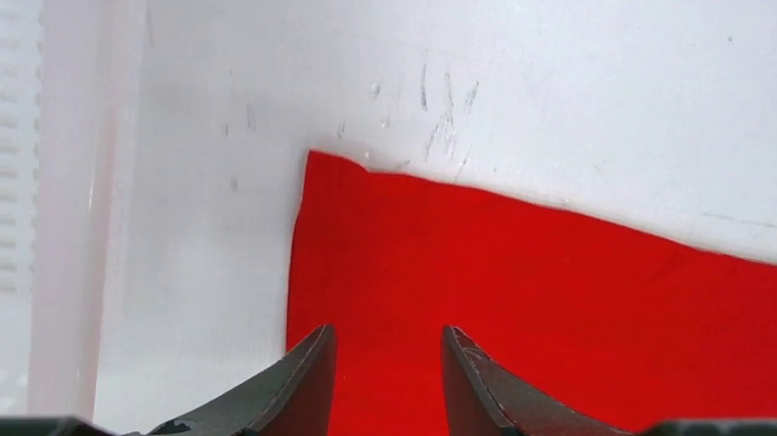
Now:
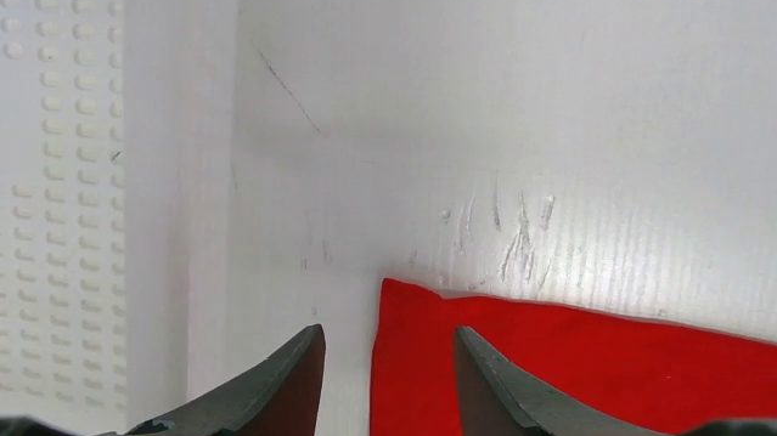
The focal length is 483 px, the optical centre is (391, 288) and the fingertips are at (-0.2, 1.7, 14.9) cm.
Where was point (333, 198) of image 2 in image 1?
[261, 61]
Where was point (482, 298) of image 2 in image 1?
[406, 176]
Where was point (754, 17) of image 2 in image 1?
out of view
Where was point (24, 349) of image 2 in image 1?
out of view
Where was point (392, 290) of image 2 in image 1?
[318, 163]
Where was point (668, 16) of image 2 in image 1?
out of view
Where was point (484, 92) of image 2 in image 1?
out of view
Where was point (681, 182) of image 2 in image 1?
[588, 79]
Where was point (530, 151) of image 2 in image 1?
[458, 34]
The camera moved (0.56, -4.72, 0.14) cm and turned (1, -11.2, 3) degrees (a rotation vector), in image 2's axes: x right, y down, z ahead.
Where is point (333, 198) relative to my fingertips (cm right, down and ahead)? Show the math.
Same point in image 1: (261, 61)
Lens distortion: small
Without the rotation = (261, 61) rotated by (-1, 11.2, -3) degrees = (348, 83)
Shift in y = 83 - 198 = -115 px
Pixels from centre = 83 - 288 = -205 px
Depth = (focal length * move down - pixels from centre * move ahead) / shift = (483 * (-4.72) - (-205) * 0.14) / (-115) = (-2279.76 - (-28.7)) / (-115) = -2251.06 / (-115) = 19.6 cm
Right of the camera = (x - centre x) * depth / focal length = (333 - 391) * 19.6 / 483 = -2.4 cm
Down from the camera = (y - centre y) * depth / focal length = (198 - 288) * 19.6 / 483 = -3.7 cm
From the fingertips = (right, down, depth) - fingertips = (-2.4, -3.7, 19.6) - (-0.2, 1.7, 14.9) = (-2.2, -5.4, 4.7) cm
Is that point where the fingertips would close? no
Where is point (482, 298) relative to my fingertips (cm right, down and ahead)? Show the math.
Same point in image 1: (406, 176)
Lens distortion: small
Without the rotation = (406, 176) rotated by (-1, 11.2, -3) degrees = (496, 179)
Shift in y = 179 - 298 = -119 px
Pixels from centre = 179 - 288 = -109 px
Depth = (focal length * move down - pixels from centre * move ahead) / shift = (483 * (-4.72) - (-109) * 0.14) / (-119) = (-2279.76 - (-15.26)) / (-119) = -2264.5 / (-119) = 19.0 cm
Right of the camera = (x - centre x) * depth / focal length = (482 - 391) * 19.0 / 483 = 3.6 cm
Down from the camera = (y - centre y) * depth / focal length = (298 - 288) * 19.0 / 483 = 0.4 cm
From the fingertips = (right, down, depth) - fingertips = (3.6, 0.4, 19.0) - (-0.2, 1.7, 14.9) = (3.8, -1.3, 4.1) cm
Is that point where the fingertips would close? no
